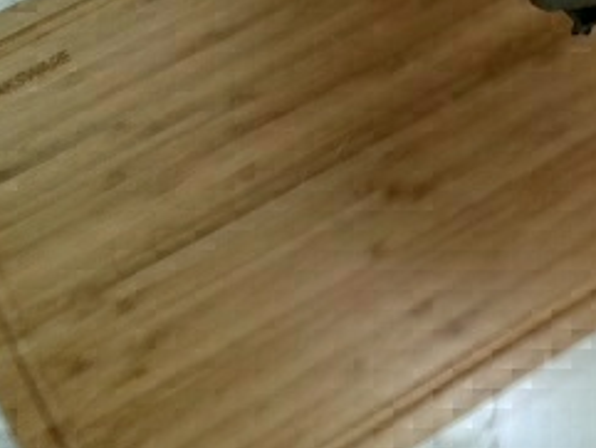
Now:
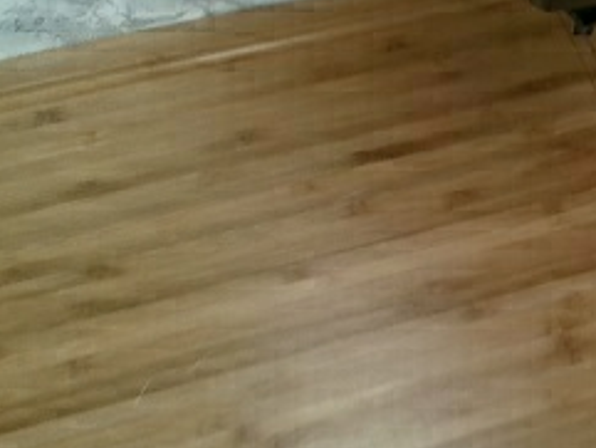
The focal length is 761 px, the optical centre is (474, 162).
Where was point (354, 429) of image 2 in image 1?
[482, 163]
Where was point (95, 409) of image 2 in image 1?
[273, 201]
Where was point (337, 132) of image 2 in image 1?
out of view
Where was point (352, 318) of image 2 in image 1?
[453, 82]
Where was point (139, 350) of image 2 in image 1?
[293, 148]
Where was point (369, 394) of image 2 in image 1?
[486, 135]
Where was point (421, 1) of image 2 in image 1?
out of view
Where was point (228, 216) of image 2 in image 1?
[328, 31]
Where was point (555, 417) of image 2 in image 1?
out of view
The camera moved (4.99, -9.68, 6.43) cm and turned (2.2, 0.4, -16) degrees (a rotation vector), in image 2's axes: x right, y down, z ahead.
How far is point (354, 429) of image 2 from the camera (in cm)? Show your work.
In image 1: (482, 163)
Lens distortion: small
Without the rotation = (482, 163) rotated by (-2.2, -0.4, 16) degrees = (472, 193)
Disparity in y = 193 - 429 = -236 px
Pixels from centre = 193 - 162 = 31 px
Depth = (focal length * move down - pixels from centre * move ahead) / disparity = (761 * (-9.68) - 31 * 6.43) / (-236) = (-7366.48 - 199.33) / (-236) = -7565.81 / (-236) = 32.1 cm
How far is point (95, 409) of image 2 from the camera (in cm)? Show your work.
In image 1: (273, 201)
Lens distortion: small
Without the rotation = (273, 201) rotated by (-2.2, -0.4, 16) degrees = (260, 172)
Disparity in y = 172 - 409 = -237 px
Pixels from centre = 172 - 162 = 10 px
Depth = (focal length * move down - pixels from centre * move ahead) / disparity = (761 * (-9.68) - 10 * 6.43) / (-237) = (-7366.48 - 64.3) / (-237) = -7430.78 / (-237) = 31.4 cm
